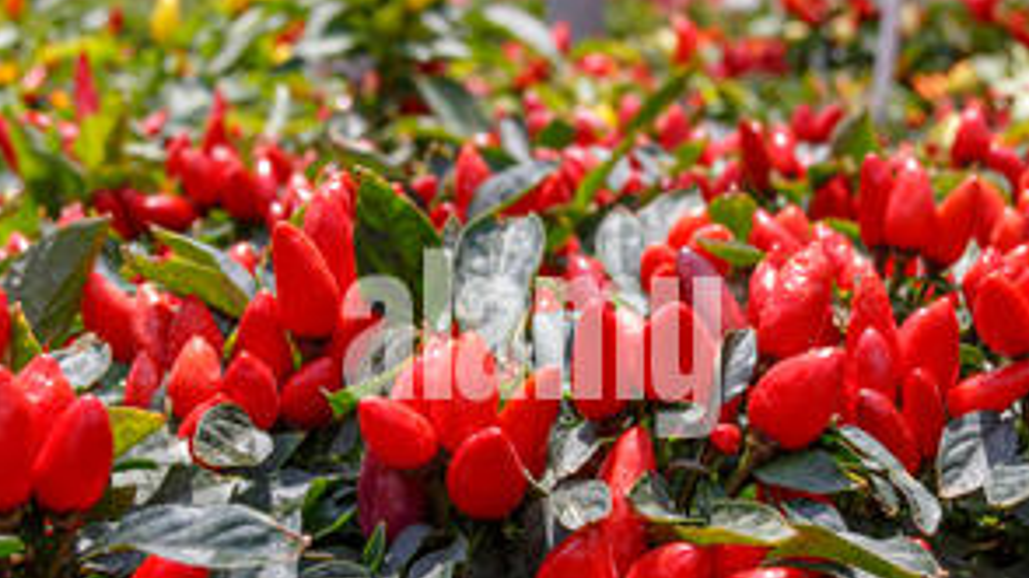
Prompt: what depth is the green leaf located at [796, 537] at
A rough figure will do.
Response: 314 mm

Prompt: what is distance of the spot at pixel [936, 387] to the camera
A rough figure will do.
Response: 359 mm

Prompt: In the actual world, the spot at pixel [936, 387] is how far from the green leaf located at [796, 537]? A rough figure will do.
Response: 61 mm

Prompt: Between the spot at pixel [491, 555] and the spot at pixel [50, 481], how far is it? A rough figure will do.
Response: 80 mm

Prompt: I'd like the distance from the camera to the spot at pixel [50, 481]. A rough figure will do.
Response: 291 mm

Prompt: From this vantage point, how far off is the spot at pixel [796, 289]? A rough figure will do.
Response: 346 mm

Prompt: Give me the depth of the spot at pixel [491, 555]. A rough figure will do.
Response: 333 mm

